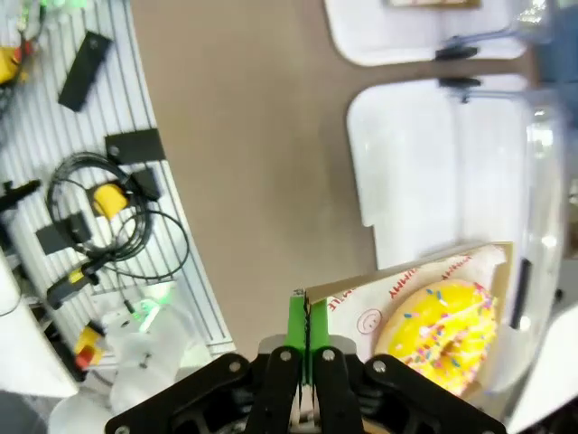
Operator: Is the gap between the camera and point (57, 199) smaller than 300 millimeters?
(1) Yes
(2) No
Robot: 2
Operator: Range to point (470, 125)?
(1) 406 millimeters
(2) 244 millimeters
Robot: 1
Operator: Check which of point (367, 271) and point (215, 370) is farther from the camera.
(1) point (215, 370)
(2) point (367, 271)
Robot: 2
